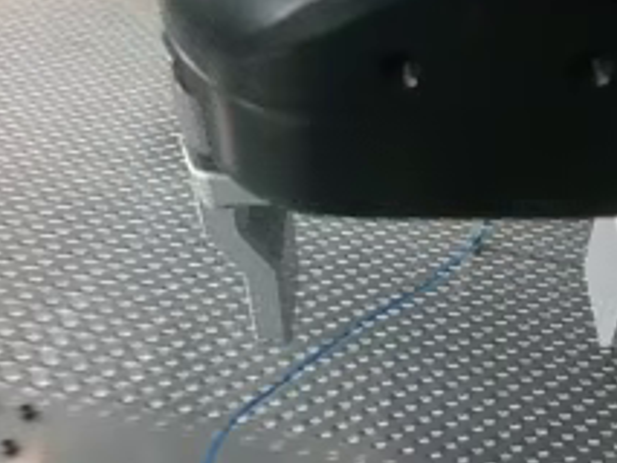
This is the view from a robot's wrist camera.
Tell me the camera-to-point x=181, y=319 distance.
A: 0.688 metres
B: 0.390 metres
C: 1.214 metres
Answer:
A
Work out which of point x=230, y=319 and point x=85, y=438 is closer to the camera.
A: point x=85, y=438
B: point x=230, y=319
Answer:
A
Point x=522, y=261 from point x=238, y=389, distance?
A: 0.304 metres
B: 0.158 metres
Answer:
A
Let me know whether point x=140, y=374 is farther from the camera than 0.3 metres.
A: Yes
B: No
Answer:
A
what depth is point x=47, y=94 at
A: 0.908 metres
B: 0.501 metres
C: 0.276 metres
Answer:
A
